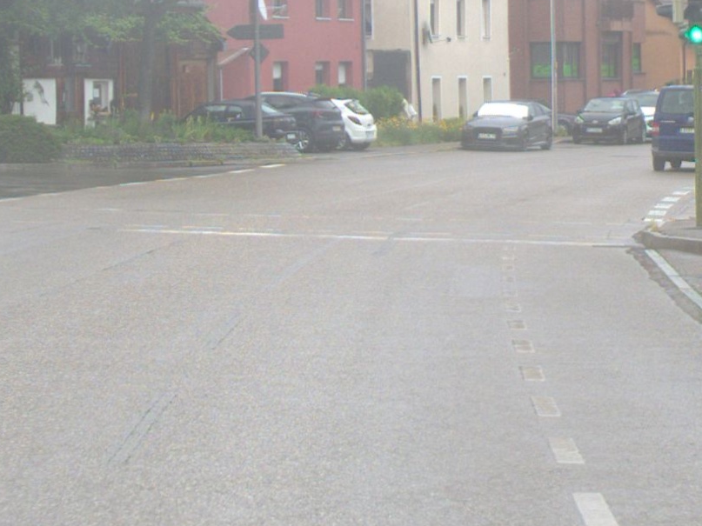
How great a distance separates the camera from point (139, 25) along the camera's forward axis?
74.4 meters

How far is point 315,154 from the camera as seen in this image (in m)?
69.5

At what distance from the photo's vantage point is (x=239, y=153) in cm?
6614

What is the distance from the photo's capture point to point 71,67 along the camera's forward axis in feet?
237

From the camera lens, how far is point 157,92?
77015mm

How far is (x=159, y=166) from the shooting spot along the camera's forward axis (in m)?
63.6
